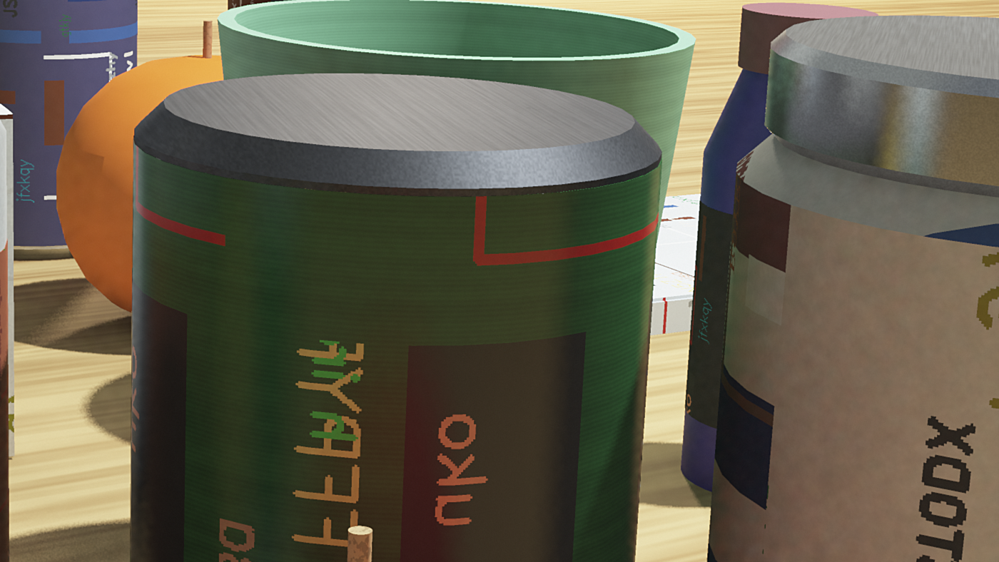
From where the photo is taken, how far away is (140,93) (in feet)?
1.869

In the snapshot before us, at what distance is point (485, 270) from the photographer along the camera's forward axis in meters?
0.272

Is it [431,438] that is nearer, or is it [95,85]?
[431,438]

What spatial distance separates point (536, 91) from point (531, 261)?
0.182 feet

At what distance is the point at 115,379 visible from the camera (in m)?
0.549

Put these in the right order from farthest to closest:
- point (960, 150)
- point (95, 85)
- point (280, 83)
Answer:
1. point (95, 85)
2. point (280, 83)
3. point (960, 150)

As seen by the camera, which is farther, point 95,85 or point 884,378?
point 95,85

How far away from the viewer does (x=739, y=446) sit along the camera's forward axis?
0.992 ft

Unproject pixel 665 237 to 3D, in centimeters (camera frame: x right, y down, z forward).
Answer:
(5.4, -1.4, 69.5)

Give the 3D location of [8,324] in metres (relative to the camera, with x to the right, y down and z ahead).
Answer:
(-0.109, 0.010, 0.476)

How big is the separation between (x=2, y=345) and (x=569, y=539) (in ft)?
0.266

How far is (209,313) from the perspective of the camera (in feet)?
0.915

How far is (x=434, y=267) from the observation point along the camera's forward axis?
0.270 meters

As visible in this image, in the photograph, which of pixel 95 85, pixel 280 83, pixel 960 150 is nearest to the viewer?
pixel 960 150

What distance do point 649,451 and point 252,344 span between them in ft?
0.812

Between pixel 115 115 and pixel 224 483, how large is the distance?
0.991 feet

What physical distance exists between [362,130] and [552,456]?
5.0cm

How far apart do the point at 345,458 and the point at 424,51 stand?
0.173 m

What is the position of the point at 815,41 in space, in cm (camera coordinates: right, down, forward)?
(4.4, -3.3, 29.7)

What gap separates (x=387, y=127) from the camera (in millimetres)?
286

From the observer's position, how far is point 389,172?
0.880 ft

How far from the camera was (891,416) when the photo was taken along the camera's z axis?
27.7cm
